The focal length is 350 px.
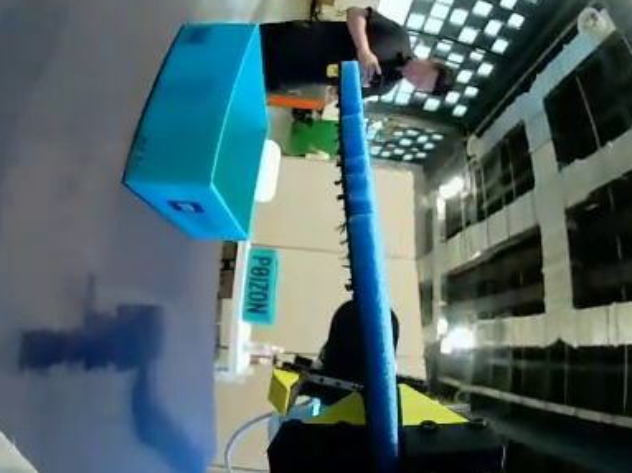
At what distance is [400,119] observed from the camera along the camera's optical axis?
6.708 meters

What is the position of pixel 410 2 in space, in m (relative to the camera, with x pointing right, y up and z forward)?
(1.422, 4.190, 5.017)

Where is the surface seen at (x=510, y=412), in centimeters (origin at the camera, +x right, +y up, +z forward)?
(295.0, -281.0, 434.7)

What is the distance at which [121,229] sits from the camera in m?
0.451

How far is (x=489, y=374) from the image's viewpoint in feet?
16.455

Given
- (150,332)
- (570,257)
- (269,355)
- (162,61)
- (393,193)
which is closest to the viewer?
(162,61)

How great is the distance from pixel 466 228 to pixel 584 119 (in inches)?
122.04

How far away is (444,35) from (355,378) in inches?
265.80

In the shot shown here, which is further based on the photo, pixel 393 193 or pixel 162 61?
pixel 393 193

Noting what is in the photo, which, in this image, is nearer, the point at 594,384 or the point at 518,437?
the point at 594,384

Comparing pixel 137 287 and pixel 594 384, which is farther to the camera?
pixel 594 384

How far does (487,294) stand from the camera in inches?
214.78

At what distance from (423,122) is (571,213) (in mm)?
3764

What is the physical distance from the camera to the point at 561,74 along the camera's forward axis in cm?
395.7

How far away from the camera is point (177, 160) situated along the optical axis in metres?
0.447

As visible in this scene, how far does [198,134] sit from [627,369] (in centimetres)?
458.0

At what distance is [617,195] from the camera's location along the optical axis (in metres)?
3.141

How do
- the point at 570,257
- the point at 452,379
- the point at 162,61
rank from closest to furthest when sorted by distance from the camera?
the point at 162,61, the point at 570,257, the point at 452,379

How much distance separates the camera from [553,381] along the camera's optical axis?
371.6 centimetres

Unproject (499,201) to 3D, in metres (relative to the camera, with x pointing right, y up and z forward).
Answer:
(3.120, 0.634, 5.399)

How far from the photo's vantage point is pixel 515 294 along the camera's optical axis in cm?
484.5

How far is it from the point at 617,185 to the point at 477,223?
115.21 inches

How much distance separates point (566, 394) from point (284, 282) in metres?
4.071
